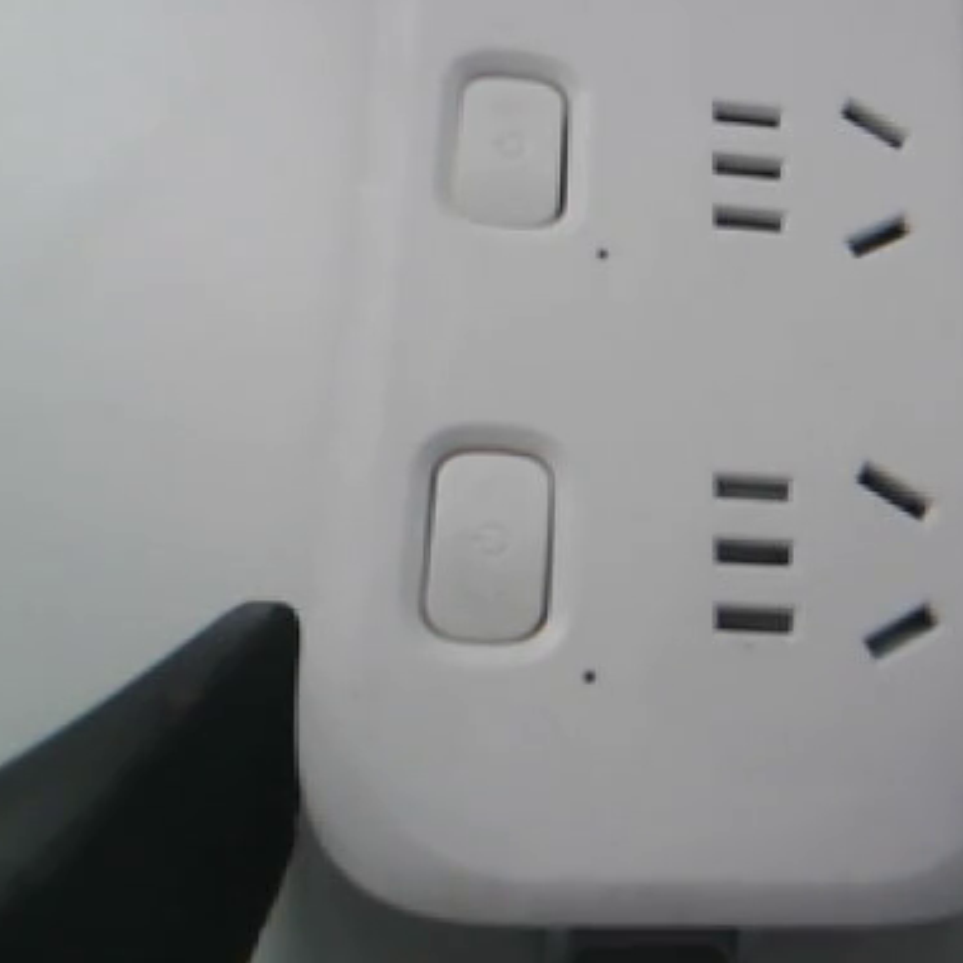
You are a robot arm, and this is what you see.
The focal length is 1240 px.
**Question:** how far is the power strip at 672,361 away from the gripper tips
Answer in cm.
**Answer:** 3.7 cm.

